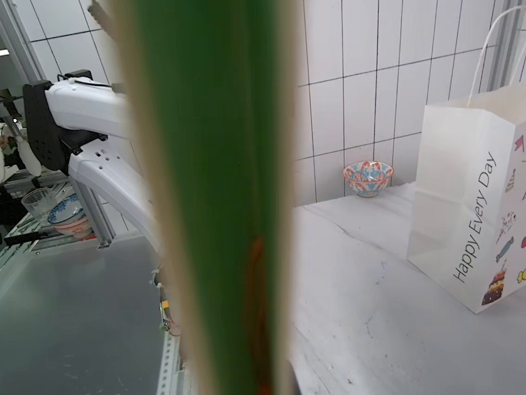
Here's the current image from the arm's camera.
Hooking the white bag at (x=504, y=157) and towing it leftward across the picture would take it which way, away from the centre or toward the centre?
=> toward the centre
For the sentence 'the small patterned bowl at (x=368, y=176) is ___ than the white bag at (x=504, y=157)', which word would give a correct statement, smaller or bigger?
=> smaller
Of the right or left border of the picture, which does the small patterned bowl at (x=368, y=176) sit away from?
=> left
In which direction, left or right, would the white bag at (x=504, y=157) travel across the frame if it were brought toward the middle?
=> left
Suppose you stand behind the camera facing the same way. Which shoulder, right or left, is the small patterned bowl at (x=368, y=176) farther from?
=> left
